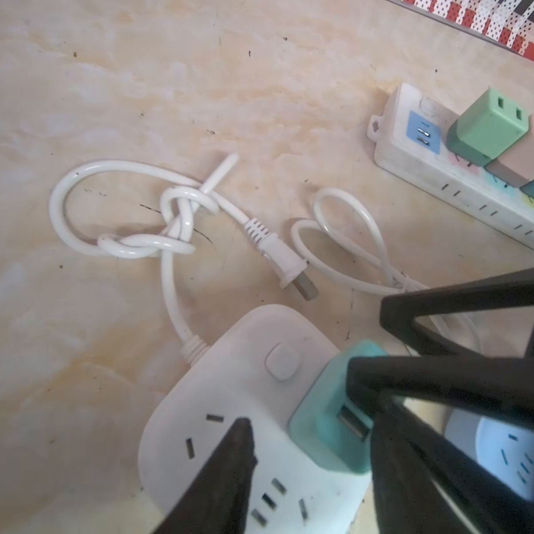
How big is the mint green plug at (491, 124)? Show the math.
Physical span: about 4.4 cm
Edges: (472, 104), (511, 145)
Apparent span = sqrt((511 - 472)^2 + (145 - 104)^2) = 57 px
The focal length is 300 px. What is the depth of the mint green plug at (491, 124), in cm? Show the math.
Distance = focal length * physical span / apparent span = 300 * 4.4 / 57 = 23.2 cm
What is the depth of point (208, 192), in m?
0.180
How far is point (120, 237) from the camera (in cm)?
16.5
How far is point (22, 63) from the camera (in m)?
0.189
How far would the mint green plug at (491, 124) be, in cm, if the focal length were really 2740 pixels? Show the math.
Distance = focal length * physical span / apparent span = 2740 * 4.4 / 57 = 211.5 cm
